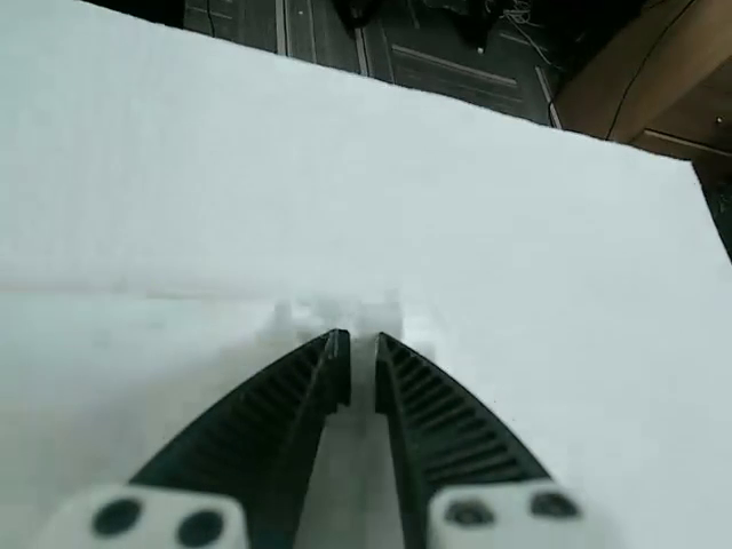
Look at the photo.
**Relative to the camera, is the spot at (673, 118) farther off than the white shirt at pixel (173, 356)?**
Yes

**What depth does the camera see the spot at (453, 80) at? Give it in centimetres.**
149.4 centimetres

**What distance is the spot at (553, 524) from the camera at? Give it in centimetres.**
7.1 centimetres

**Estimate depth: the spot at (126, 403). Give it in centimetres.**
16.0 centimetres

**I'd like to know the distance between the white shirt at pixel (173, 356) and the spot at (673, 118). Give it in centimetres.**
162.4 centimetres

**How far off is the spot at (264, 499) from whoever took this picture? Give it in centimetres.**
8.0 centimetres

